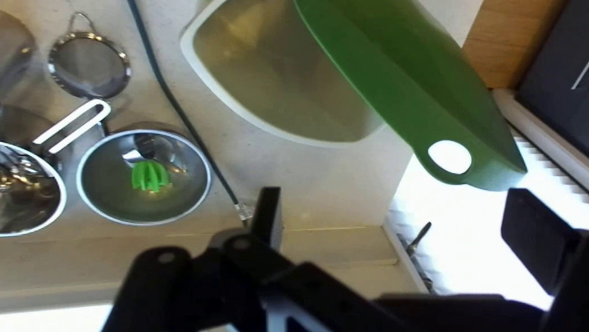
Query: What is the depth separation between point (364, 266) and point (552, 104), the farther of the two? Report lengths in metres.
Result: 0.919 m
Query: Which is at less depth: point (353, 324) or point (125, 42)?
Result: point (353, 324)
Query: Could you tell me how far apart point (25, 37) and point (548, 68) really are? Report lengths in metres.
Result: 2.002 m
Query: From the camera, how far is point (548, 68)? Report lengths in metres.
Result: 1.832 m
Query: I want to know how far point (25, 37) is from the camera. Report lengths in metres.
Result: 0.537 m
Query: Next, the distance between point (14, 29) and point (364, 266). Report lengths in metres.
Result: 0.737 m
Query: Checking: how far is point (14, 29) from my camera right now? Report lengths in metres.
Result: 0.525 m
